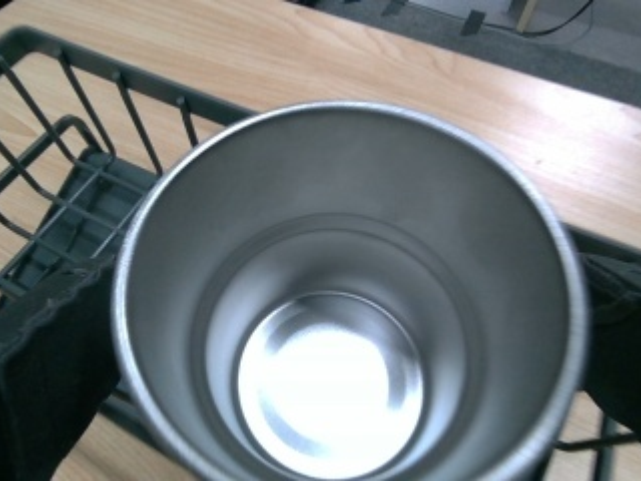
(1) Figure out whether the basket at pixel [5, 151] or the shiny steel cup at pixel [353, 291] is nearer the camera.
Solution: shiny steel cup
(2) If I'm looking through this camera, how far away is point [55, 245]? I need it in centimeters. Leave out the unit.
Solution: 18.9
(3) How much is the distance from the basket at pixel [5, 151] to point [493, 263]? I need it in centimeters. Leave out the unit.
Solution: 17.7
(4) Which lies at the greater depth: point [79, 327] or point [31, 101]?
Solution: point [31, 101]
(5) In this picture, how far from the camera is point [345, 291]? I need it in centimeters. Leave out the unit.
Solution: 11.6
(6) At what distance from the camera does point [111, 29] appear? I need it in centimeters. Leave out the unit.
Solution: 32.2
